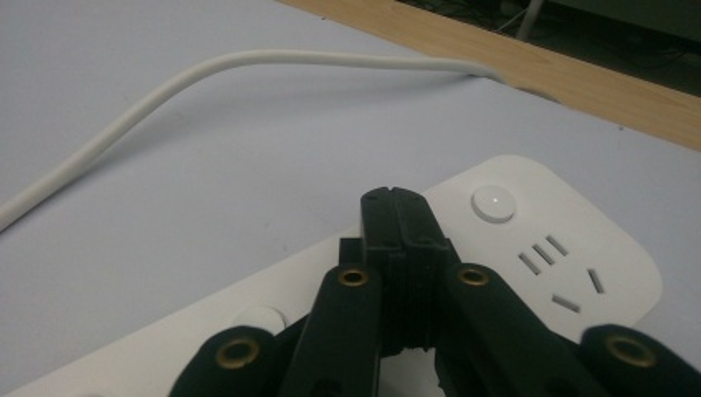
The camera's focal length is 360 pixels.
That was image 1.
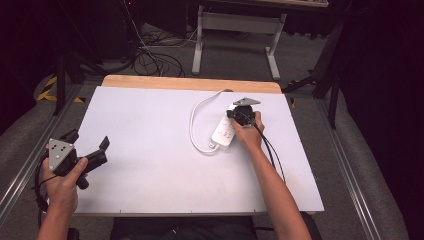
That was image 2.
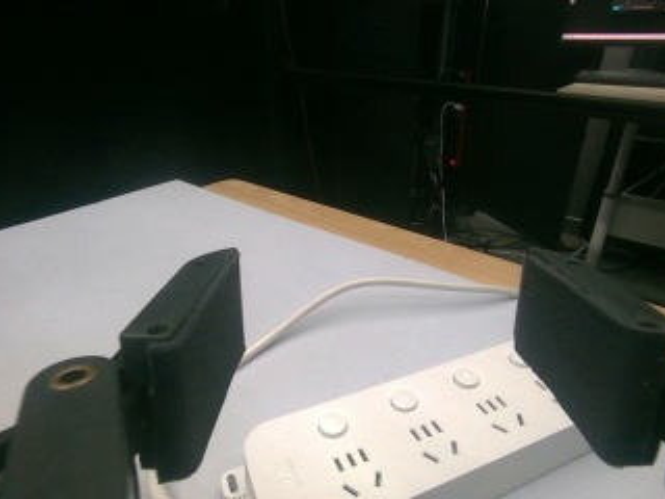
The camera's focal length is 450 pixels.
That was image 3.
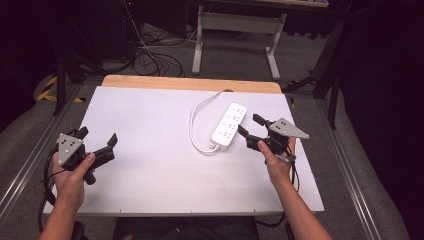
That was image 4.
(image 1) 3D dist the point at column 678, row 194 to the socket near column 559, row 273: 12 cm
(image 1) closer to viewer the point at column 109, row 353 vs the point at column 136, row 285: The point at column 109, row 353
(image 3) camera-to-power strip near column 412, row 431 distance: 23 cm
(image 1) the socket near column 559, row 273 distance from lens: 11 cm
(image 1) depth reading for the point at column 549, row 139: 19 cm
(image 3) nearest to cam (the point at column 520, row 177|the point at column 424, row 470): The point at column 424, row 470
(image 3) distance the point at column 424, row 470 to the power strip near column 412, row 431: 2 cm
